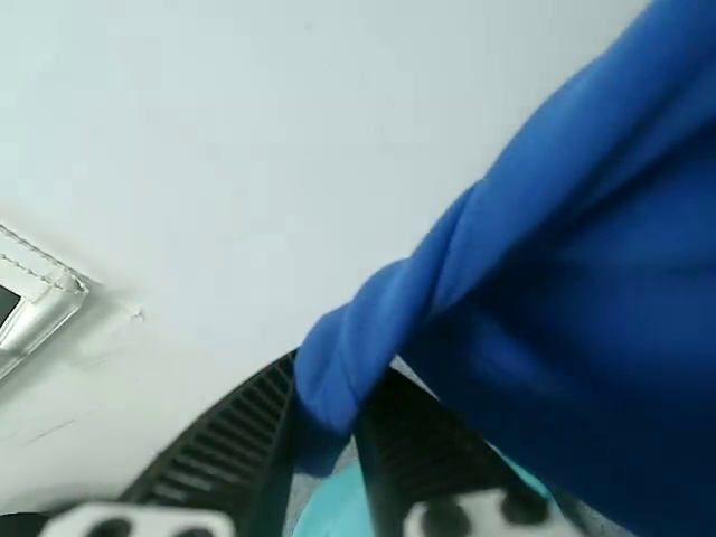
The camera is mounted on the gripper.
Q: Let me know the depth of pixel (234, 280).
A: Approximately 61 cm
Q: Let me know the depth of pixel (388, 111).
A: Approximately 53 cm
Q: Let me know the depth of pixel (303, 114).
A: Approximately 52 cm
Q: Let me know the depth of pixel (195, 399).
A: Approximately 71 cm
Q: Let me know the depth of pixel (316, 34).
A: Approximately 48 cm
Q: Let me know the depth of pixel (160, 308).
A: Approximately 62 cm
